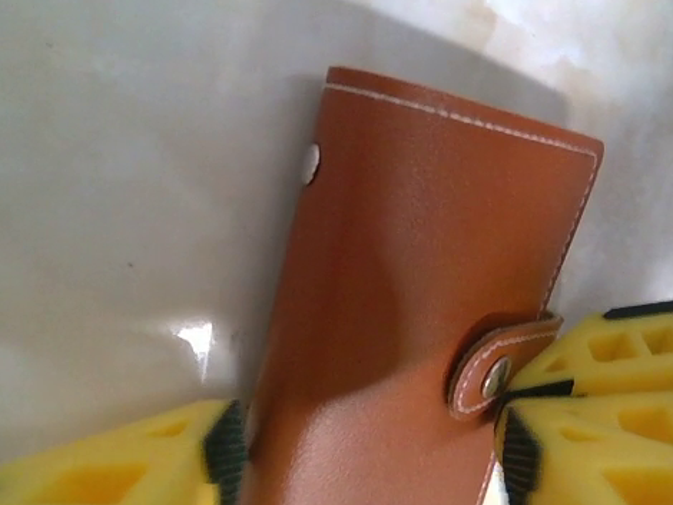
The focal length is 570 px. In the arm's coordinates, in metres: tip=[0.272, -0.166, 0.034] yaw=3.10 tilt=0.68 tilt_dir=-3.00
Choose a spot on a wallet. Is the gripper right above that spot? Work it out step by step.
Wallet: pixel (407, 278)
Spot straight below the gripper: (356, 416)
Offset right in the image ≈ 0.010 m
Offset up in the image ≈ 0.024 m
Image right, in the arm's axes = (cos(yaw), sin(yaw)) = (cos(3.10), sin(3.10)) = (-0.999, 0.042)
Image up, in the arm's axes = (-sin(yaw), cos(yaw)) = (-0.042, -0.999)
Move = offset right × image right + offset up × image up = 0.010 × (-0.999, 0.042) + 0.024 × (-0.042, -0.999) = (-0.011, -0.024) m
Target = tip + move = (0.272, -0.166) + (-0.011, -0.024) = (0.261, -0.190) m
Distance to move = √((-0.011)² + (-0.024)²) = 0.026 m
Lined up (within 0.02 m)? 0.026 ≥ 0.02, so no
